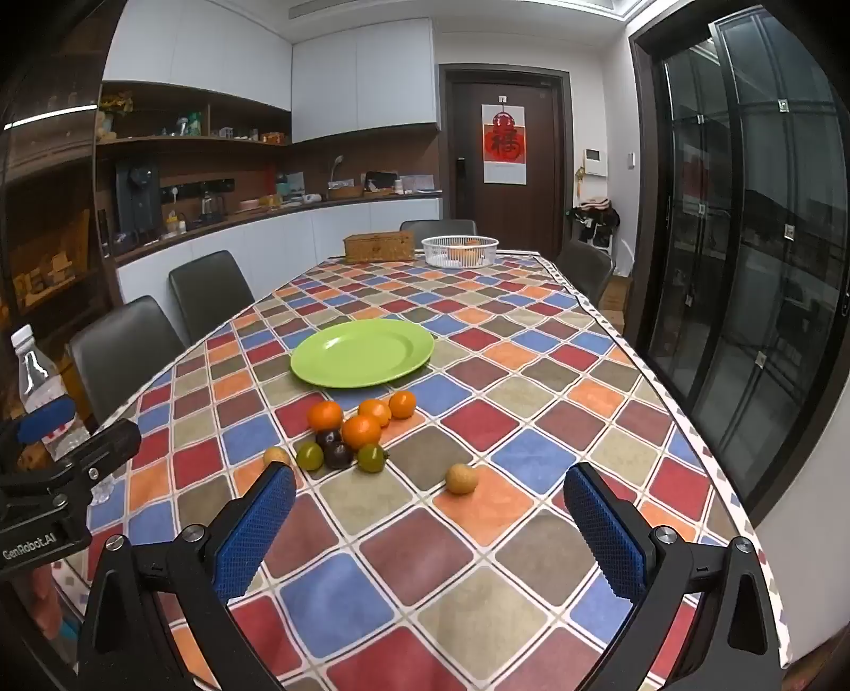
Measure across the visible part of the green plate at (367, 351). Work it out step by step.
Actual size ~ 21.7 cm
Edge pixels: (291, 359), (433, 347)
Apparent size = sqrt((433 - 291)**2 + (359 - 347)**2) = 143 px
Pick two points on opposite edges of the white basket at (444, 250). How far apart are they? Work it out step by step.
Actual size ~ 23.6 cm
Edge pixels: (424, 251), (496, 251)
Apparent size = 496 - 424 = 72 px
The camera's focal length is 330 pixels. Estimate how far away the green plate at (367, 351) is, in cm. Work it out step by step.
Distance from the camera = focal length * actual size / apparent size = 330 * 21.7 / 143 = 50.1 cm
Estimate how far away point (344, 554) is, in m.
0.223
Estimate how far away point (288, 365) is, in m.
0.491
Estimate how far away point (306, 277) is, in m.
1.034
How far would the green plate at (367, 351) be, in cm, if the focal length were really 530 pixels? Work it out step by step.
Distance from the camera = focal length * actual size / apparent size = 530 * 21.7 / 143 = 80.4 cm
